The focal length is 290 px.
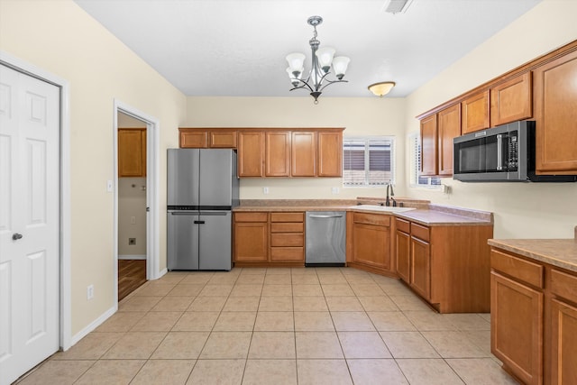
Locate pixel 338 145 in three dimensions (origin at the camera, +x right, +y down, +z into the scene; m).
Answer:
(0.79, -0.74, 4.61)

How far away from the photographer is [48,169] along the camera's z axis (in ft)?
6.84

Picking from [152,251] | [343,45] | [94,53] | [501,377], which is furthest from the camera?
[152,251]

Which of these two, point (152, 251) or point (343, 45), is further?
point (152, 251)

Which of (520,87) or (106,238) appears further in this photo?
(106,238)

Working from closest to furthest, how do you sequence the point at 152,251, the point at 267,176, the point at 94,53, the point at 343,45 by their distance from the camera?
1. the point at 94,53
2. the point at 343,45
3. the point at 152,251
4. the point at 267,176

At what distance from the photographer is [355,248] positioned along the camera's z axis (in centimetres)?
432

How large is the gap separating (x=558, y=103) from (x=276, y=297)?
9.42ft

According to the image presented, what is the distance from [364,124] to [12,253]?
15.1 feet

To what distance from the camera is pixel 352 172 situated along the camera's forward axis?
5.00 meters

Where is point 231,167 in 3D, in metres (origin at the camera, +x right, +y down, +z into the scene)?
(-0.81, -0.36, 4.16)

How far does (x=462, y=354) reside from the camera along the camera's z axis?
215 cm

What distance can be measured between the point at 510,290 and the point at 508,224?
1.09m

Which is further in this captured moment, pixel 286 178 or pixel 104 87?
pixel 286 178

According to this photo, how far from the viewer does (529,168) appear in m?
1.96

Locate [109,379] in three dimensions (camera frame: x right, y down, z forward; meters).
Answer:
(-1.16, 1.21, 1.89)

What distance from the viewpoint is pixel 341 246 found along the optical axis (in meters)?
4.34

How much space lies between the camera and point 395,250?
382 centimetres

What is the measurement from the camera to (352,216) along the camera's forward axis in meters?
4.34

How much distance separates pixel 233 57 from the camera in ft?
10.9

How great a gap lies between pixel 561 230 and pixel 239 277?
10.9 feet

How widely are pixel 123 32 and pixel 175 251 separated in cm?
271

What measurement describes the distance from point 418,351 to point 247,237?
270 centimetres
